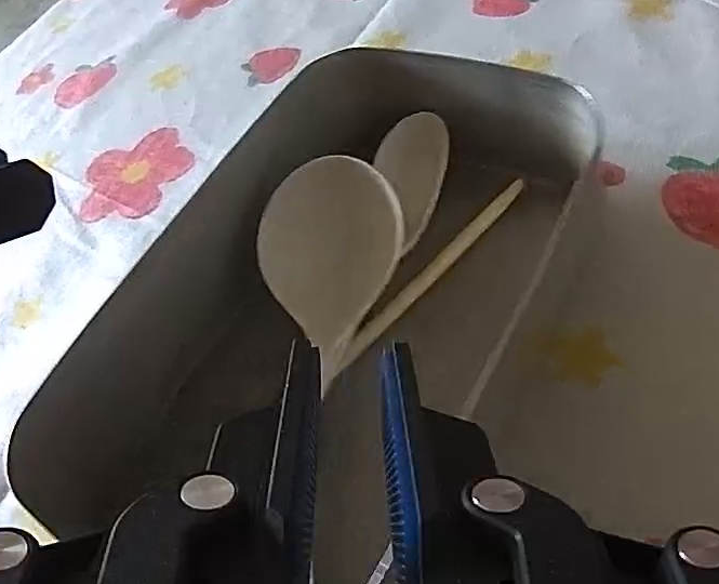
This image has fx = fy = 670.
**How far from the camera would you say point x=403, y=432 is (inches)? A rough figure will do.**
about 4 in

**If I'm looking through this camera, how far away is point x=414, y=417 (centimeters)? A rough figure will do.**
about 10 cm

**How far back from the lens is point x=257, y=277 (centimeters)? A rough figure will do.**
about 27 cm

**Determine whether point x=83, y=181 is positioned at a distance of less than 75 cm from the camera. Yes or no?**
yes

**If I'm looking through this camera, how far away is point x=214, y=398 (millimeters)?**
about 241 mm

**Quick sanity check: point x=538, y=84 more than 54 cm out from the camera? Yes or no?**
no

